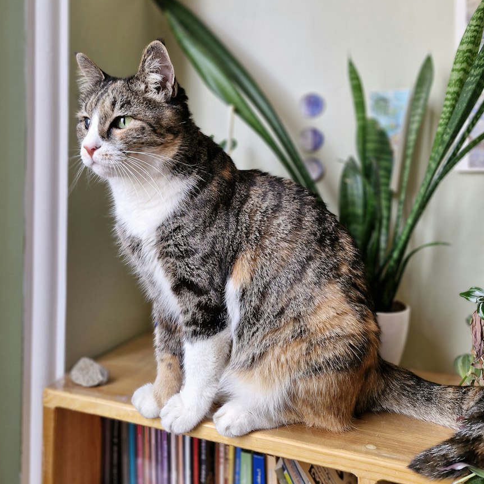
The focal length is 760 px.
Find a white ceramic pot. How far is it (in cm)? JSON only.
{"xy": [394, 333], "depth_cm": 84.9}
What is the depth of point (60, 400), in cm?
82.4
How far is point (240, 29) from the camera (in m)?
1.045
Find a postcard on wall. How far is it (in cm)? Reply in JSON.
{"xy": [392, 123], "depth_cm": 96.1}
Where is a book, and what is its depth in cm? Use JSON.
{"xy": [188, 476], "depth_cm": 84.6}
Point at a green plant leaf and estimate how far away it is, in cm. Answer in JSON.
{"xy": [233, 76], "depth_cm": 95.7}
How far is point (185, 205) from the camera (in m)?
0.742
